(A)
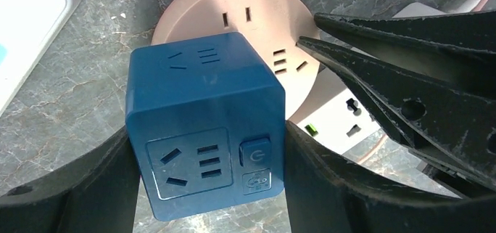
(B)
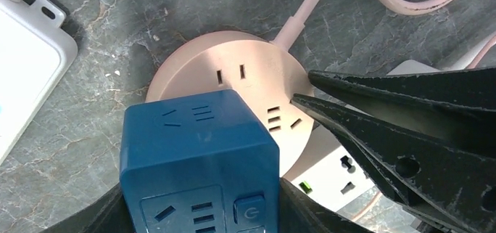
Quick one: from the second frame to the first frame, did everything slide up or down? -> up
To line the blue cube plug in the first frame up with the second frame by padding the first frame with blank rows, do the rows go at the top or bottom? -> top
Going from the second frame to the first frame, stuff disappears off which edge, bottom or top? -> top
